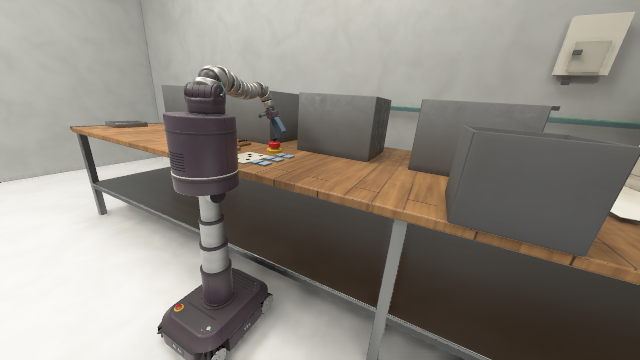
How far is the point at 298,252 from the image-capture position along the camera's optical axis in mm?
1502

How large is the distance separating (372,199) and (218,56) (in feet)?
12.233

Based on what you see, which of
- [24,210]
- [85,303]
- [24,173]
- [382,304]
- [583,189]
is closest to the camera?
[583,189]

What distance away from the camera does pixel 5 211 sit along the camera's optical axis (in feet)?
7.922

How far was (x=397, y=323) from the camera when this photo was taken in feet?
3.589

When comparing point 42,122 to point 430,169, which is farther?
point 42,122

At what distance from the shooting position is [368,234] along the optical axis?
5.826 ft

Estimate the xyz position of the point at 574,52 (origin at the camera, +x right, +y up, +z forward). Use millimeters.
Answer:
(1998, 1001, 1761)

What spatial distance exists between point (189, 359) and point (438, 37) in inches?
123.97

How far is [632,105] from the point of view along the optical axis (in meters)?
1.784

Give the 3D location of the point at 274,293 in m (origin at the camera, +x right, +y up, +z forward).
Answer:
(-0.333, -0.831, 1.643)

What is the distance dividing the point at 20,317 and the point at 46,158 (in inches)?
131.20

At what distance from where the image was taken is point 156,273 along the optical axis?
5.720 feet

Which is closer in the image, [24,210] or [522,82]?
[522,82]

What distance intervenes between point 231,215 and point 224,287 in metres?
0.742

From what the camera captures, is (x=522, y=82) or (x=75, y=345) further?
(x=522, y=82)

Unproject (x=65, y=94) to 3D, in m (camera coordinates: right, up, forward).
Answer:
(-3.905, 1.312, 3.441)

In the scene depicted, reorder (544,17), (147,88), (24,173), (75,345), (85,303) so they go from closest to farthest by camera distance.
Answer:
(75,345), (85,303), (544,17), (24,173), (147,88)

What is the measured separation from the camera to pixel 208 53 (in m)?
3.609

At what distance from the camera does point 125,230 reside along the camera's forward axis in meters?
2.244

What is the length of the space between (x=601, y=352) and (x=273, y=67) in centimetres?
370.3

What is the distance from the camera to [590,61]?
175.9 cm

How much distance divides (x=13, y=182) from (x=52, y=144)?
0.678 m
